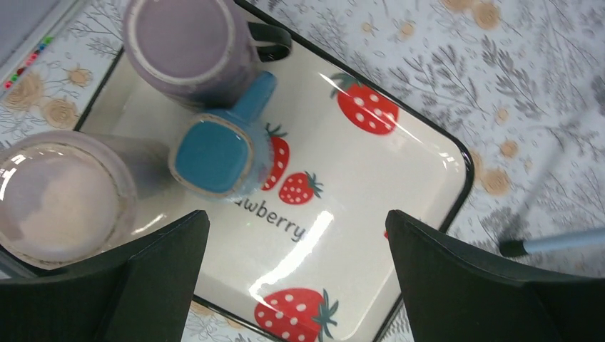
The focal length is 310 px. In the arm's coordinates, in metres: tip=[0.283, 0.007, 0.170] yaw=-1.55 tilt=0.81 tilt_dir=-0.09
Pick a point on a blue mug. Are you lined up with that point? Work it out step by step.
Blue mug: at (221, 156)
Going straight down, the gripper lands at: (282, 182)
Gap right in the image: about -0.043 m
Gap up in the image: about 0.027 m
Image right, in the arm's axes = (cos(yaw), sin(yaw)) = (cos(-1.55), sin(-1.55)) = (0.021, -1.000)
Image up, in the arm's axes = (-sin(yaw), cos(yaw)) = (1.000, 0.021)
Move = gap right * image right + gap up * image up = -0.043 * (0.021, -1.000) + 0.027 * (1.000, 0.021) = (0.026, 0.044) m
New position = tip + move = (0.283, 0.007) + (0.026, 0.044) = (0.309, 0.051) m
Length of the move = sqrt(0.026^2 + 0.044^2) = 0.051 m
Lined up (within 0.02 m)? 0.051 >= 0.02, so no
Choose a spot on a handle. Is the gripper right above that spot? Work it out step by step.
Handle: at (250, 105)
Going straight down, the gripper lands at: (282, 182)
Gap right in the image: about -0.026 m
Gap up in the image: about 0.063 m
Image right, in the arm's axes = (cos(yaw), sin(yaw)) = (cos(-1.55), sin(-1.55)) = (0.021, -1.000)
Image up, in the arm's axes = (-sin(yaw), cos(yaw)) = (1.000, 0.021)
Move = gap right * image right + gap up * image up = -0.026 * (0.021, -1.000) + 0.063 * (1.000, 0.021) = (0.062, 0.027) m
New position = tip + move = (0.283, 0.007) + (0.062, 0.027) = (0.345, 0.034) m
Length of the move = sqrt(0.062^2 + 0.027^2) = 0.068 m
Lined up (within 0.02 m)? 0.068 >= 0.02, so no
